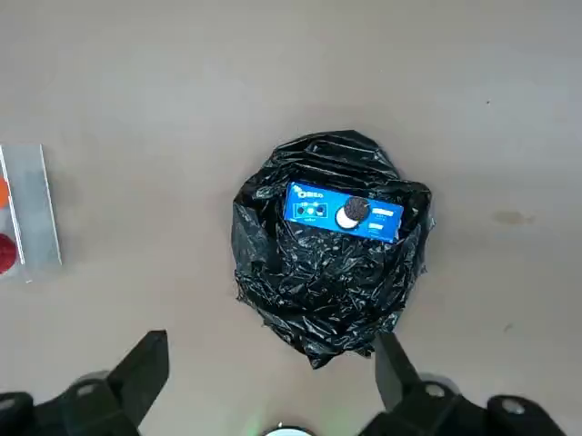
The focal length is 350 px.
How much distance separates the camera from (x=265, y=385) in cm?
70.0

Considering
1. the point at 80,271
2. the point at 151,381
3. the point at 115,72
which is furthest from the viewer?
the point at 80,271

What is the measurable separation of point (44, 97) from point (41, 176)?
137 millimetres

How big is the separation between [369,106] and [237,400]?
24.16 inches

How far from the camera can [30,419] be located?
9.3 centimetres

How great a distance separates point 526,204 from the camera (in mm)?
581

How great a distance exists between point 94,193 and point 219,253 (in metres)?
0.250

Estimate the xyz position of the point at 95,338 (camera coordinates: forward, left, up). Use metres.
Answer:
(0.703, 0.395, -0.232)

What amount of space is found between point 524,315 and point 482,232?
0.588 ft

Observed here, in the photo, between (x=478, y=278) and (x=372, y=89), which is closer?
(x=372, y=89)

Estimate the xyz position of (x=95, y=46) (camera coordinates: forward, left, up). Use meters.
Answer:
(0.571, 0.323, 0.288)

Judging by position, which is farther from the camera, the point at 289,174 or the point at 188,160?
the point at 188,160

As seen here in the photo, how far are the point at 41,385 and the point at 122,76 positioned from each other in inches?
25.91

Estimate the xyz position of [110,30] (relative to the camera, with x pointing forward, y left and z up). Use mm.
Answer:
(563, 293, 311)

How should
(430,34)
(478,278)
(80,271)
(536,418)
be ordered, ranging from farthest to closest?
1. (80,271)
2. (478,278)
3. (430,34)
4. (536,418)

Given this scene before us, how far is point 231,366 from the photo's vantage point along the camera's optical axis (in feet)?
2.282

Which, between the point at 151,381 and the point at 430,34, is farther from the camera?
the point at 430,34

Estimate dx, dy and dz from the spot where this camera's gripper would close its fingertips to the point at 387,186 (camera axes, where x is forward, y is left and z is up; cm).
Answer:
(38.8, -15.5, 10.7)

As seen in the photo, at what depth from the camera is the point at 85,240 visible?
0.653 m

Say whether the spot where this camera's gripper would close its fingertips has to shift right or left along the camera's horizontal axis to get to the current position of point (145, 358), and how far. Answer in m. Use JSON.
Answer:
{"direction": "left", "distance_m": 0.042}

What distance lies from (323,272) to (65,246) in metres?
0.484

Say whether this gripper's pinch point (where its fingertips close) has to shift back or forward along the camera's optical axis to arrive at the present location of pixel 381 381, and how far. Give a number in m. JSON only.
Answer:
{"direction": "back", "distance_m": 0.029}

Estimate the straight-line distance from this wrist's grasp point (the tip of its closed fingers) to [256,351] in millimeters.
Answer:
566

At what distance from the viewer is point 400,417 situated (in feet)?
0.268

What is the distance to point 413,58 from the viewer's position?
0.542 meters

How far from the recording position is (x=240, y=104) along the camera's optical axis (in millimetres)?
576

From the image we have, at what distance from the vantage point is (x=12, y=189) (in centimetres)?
62.7
